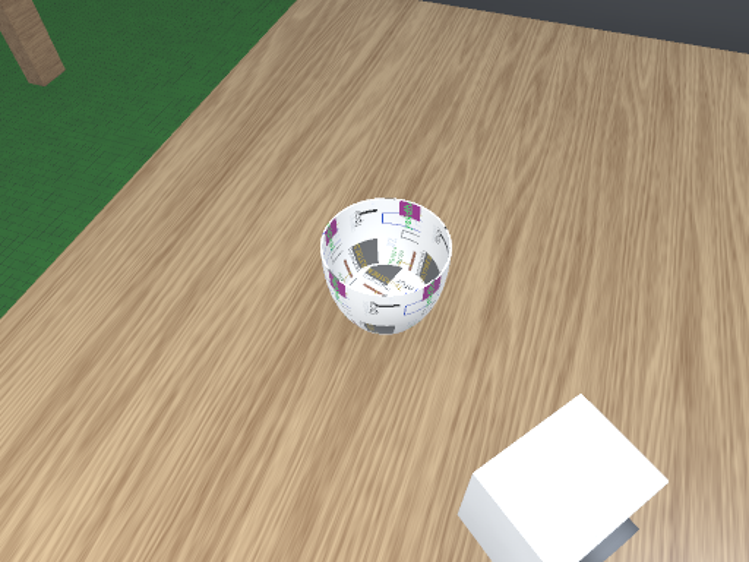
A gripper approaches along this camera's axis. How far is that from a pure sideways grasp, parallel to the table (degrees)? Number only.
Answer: 52
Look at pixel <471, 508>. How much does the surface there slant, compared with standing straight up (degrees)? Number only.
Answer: 0
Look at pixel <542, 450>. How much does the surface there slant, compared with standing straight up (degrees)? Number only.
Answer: 90
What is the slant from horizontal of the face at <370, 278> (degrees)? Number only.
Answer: 0
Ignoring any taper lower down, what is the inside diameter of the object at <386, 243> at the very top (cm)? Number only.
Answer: 8.0
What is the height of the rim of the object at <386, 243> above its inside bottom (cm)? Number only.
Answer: 5.6
